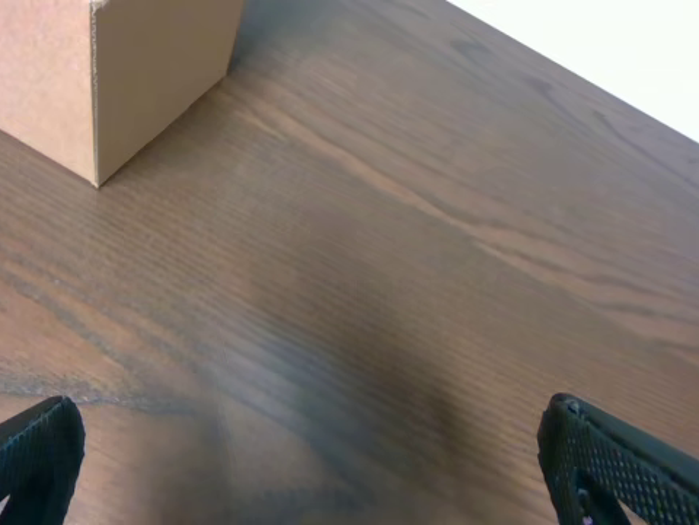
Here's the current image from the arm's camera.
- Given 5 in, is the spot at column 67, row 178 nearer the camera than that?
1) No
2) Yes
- 1)
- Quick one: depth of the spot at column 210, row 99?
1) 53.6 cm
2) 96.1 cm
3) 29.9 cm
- 3)
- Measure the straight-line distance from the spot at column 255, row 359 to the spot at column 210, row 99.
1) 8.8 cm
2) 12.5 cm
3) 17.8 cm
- 3)
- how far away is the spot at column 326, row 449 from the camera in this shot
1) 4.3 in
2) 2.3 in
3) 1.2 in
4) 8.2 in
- 4)
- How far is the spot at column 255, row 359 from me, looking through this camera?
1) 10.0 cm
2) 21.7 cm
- 2)
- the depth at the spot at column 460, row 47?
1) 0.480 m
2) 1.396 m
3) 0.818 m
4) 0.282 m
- 1)
